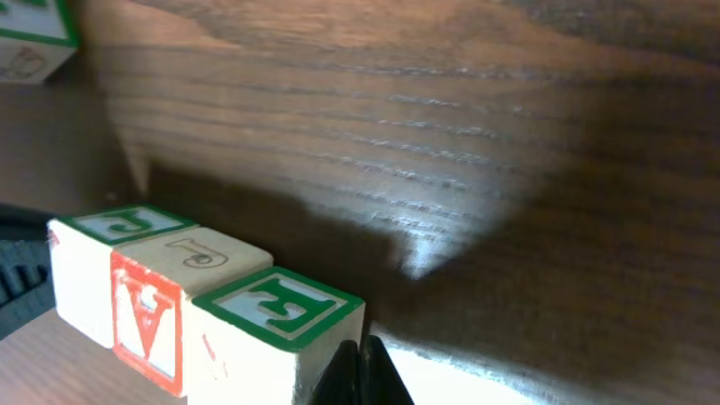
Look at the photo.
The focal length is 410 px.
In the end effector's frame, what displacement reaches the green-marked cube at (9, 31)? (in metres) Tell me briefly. 0.103 metres left, 0.073 metres up and 0.062 metres forward in the hand's frame.
